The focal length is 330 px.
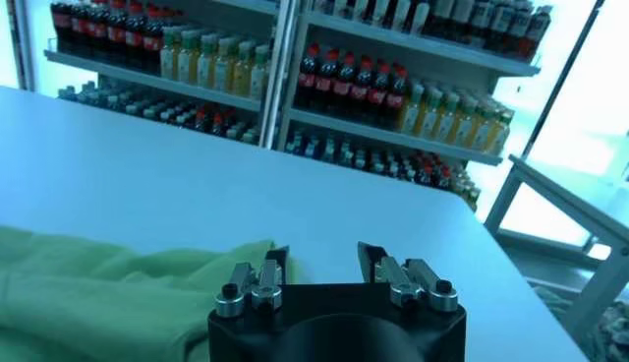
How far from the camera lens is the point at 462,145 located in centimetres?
120.8

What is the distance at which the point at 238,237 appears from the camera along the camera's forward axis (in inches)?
15.66

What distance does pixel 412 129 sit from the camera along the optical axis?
3.930 feet

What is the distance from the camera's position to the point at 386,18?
114.4cm

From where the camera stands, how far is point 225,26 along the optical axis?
1268 mm

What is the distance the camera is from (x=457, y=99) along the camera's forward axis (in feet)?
3.82

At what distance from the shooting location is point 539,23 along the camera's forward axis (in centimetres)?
109.4

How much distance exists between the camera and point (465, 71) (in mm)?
1344
